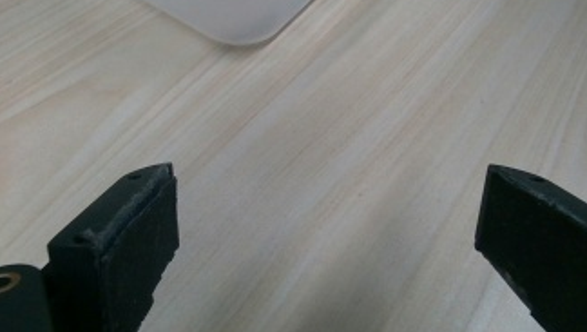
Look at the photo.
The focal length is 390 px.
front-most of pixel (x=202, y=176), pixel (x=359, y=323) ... pixel (x=359, y=323)
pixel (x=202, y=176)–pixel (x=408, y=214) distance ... 3.1 inches
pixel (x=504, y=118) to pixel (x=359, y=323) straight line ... 4.2 inches
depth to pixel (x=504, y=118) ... 6.6 inches
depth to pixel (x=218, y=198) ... 5.7 inches
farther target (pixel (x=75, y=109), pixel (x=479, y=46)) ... pixel (x=479, y=46)
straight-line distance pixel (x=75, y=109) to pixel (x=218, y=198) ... 2.8 inches
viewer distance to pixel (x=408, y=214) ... 5.7 inches
